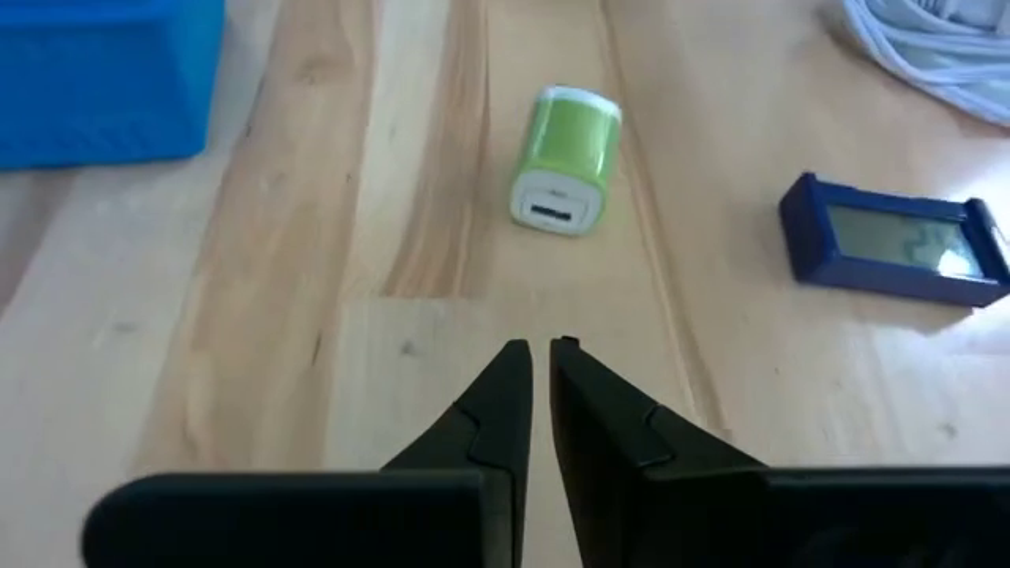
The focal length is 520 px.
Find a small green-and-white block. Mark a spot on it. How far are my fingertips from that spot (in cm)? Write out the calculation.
Where the fingertips would meet: pixel (552, 368), depth ≈ 10.9 cm
Small green-and-white block: pixel (564, 155), depth ≈ 14.7 cm
Ahead = object depth − fingertip depth = 14.7 − 10.9 = 3.8 cm
Right of the fingertips ≈ 0.7 cm
Down from the fingertips ≈ -5.4 cm
Distance = √(ahead² + right² + down²) = √(3.8² + 0.7² + (-5.4)²) = 6.6 cm
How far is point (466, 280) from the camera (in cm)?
15.3
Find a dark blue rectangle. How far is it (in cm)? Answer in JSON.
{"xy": [894, 237], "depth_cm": 16.0}
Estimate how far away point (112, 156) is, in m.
0.157
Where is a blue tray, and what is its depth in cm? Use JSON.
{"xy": [95, 79], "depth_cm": 13.1}
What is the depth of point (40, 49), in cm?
12.0
